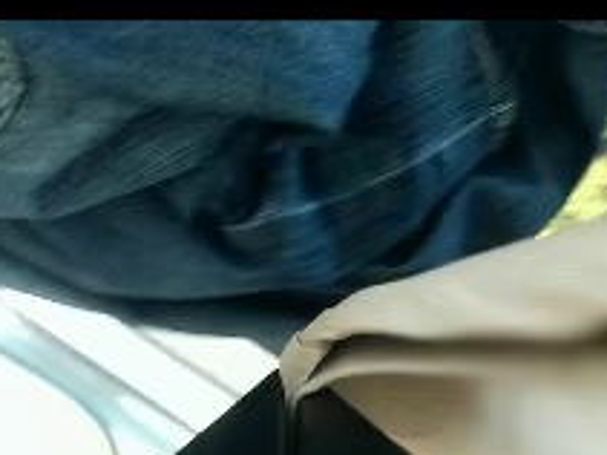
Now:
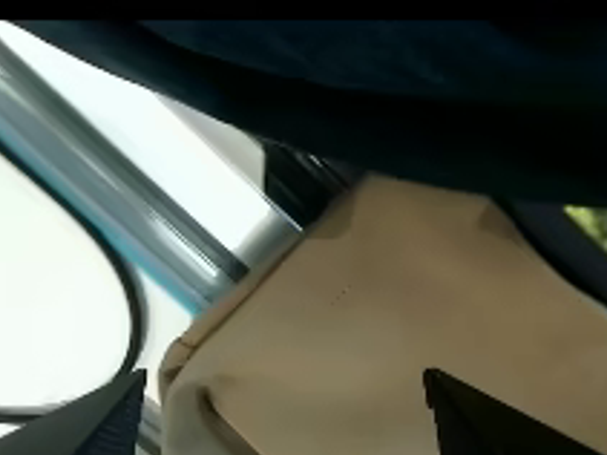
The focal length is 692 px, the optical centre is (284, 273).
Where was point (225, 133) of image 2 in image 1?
[156, 335]
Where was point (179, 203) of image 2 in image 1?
[134, 382]
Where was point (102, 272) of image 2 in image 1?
[90, 436]
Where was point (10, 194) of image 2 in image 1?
[30, 392]
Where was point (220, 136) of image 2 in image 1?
[153, 338]
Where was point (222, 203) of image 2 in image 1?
[160, 378]
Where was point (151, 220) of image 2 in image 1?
[118, 396]
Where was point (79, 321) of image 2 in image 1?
out of view
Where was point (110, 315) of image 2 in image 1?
out of view
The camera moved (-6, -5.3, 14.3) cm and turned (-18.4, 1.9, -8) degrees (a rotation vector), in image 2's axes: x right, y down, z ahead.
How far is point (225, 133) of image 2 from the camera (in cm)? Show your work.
Match in image 1: (156, 335)
Lens distortion: small
Without the rotation = (156, 335) rotated by (18.4, -1.9, 8) degrees = (136, 89)
Shift in x = 136 - 225 = -89 px
Pixels from centre = 136 - 284 = -148 px
Depth = (focal length * move right - pixels from centre * move ahead) / shift = (692 * (-6) - (-148) * 14.3) / (-89) = (-4152 - (-2116.4)) / (-89) = -2035.6 / (-89) = 22.9 cm
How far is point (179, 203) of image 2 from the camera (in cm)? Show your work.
Match in image 1: (134, 382)
Lens distortion: small
Without the rotation = (134, 382) rotated by (18.4, -1.9, 8) degrees = (110, 134)
Shift in x = 110 - 179 = -69 px
Pixels from centre = 110 - 284 = -174 px
Depth = (focal length * move right - pixels from centre * move ahead) / shift = (692 * (-6) - (-174) * 14.3) / (-69) = (-4152 - (-2488.2)) / (-69) = -1663.8 / (-69) = 24.1 cm
